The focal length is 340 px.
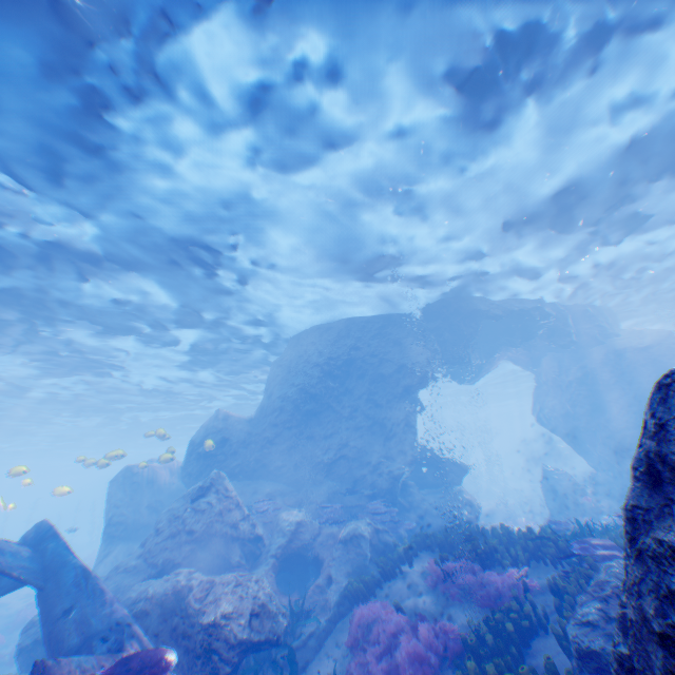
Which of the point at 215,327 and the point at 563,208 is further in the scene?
the point at 215,327

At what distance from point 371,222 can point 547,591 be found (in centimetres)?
1159

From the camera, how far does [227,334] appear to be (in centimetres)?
1959

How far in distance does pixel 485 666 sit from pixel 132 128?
1311 centimetres

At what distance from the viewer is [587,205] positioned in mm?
12945

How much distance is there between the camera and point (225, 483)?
12.6 metres

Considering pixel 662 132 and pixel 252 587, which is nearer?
pixel 252 587

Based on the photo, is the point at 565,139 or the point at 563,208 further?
the point at 563,208

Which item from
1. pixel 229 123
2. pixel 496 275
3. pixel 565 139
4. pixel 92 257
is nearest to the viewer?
pixel 229 123

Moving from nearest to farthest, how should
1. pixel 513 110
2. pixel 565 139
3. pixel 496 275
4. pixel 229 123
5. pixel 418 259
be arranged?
pixel 229 123
pixel 513 110
pixel 565 139
pixel 418 259
pixel 496 275

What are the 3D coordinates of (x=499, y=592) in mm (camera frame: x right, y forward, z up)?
(3867, 8062, -6085)

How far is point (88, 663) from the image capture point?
5.05 m

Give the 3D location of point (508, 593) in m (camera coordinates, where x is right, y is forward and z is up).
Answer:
(3.94, 7.76, -5.88)

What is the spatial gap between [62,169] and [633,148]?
1678cm

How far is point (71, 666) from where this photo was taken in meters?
4.80

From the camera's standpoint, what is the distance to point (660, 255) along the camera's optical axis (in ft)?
56.9

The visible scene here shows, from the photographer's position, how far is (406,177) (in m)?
10.6

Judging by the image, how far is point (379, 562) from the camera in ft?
33.4

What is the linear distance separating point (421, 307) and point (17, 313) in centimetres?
1950

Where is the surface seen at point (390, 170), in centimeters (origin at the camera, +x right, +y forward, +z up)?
(162, 1028, 509)

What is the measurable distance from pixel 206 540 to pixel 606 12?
56.9 ft

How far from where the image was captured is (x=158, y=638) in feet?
24.7

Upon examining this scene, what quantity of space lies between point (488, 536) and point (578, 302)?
54.3 ft
